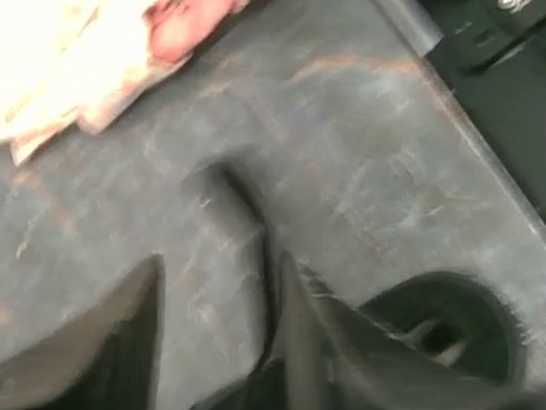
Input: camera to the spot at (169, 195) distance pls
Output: about 0.385 metres
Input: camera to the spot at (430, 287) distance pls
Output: about 0.257 metres
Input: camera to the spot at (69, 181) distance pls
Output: about 0.440 metres
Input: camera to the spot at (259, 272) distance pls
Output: about 0.341 metres
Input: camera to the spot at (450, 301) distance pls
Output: about 0.253 metres
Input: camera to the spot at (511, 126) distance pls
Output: about 0.277 metres
